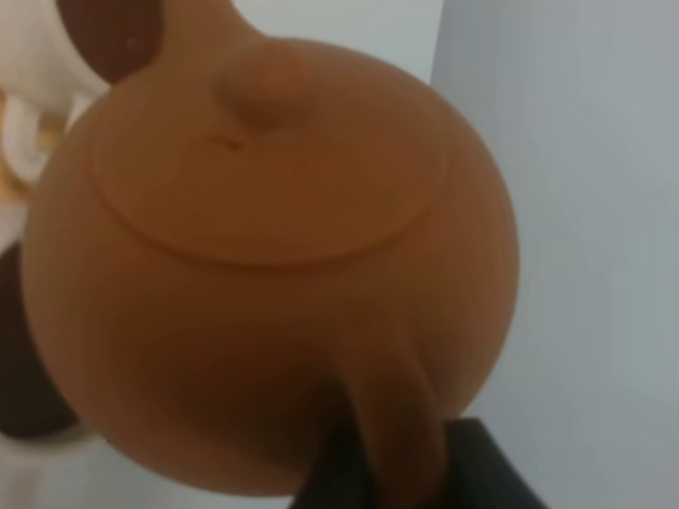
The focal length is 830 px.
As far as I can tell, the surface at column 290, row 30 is 30.3 centimeters from the camera.
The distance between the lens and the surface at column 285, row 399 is 11.3 centimeters.
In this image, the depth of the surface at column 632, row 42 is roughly 36.7 centimeters.
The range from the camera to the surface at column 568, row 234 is 36.3 centimeters.
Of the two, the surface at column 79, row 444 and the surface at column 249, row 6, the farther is the surface at column 249, row 6.
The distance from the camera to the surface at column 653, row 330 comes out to 34.7 centimeters.
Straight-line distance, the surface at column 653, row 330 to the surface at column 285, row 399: 27.3 centimeters.
